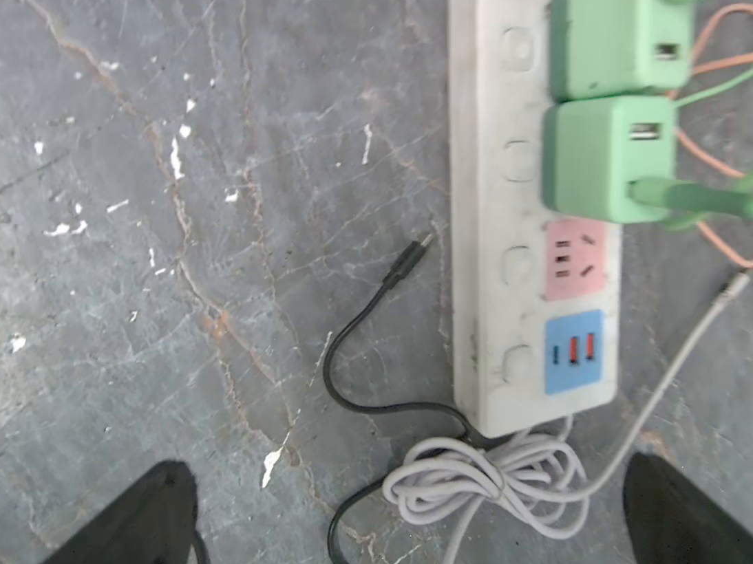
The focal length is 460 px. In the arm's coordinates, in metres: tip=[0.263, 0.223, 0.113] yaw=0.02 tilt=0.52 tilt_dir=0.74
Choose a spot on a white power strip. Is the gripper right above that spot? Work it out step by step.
White power strip: pixel (535, 294)
Spot straight below the gripper: (308, 309)
Gap right in the picture ≈ 0.094 m
Gap up in the picture ≈ 0.004 m
Picture right, in the arm's axes = (cos(yaw), sin(yaw)) = (cos(0.02), sin(0.02)) = (1.000, 0.020)
Picture up, in the arm's axes = (-sin(yaw), cos(yaw)) = (-0.020, 1.000)
Move = gap right × picture right + gap up × picture up = 0.094 × (1.000, 0.020) + 0.004 × (-0.020, 1.000) = (0.094, 0.006) m
Goal = tip + move = (0.263, 0.223) + (0.094, 0.006) = (0.357, 0.229) m
Distance to move = √(0.094² + 0.006²) = 0.094 m
Lined up (within 0.02 m)? 0.094 ≥ 0.02, so no
